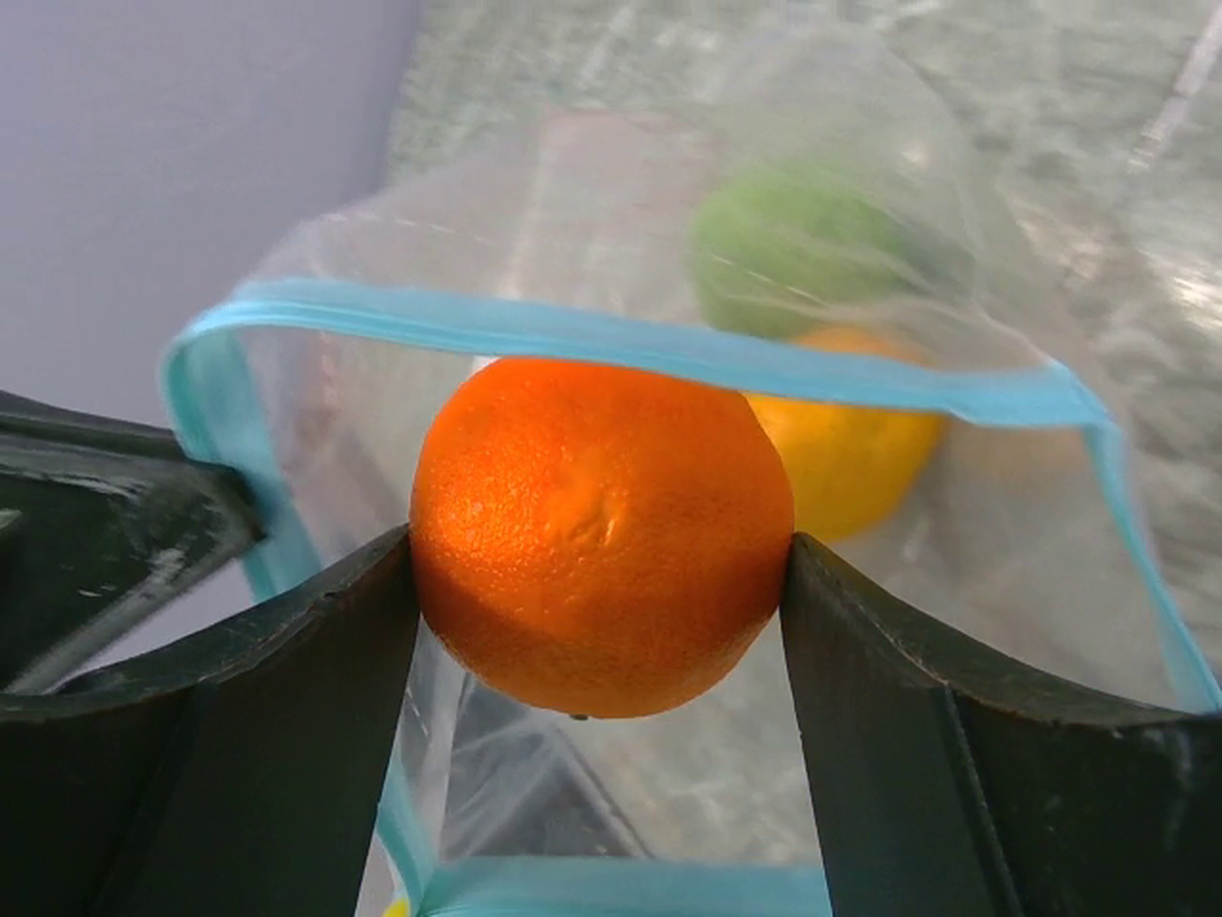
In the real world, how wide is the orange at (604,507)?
0.067 metres
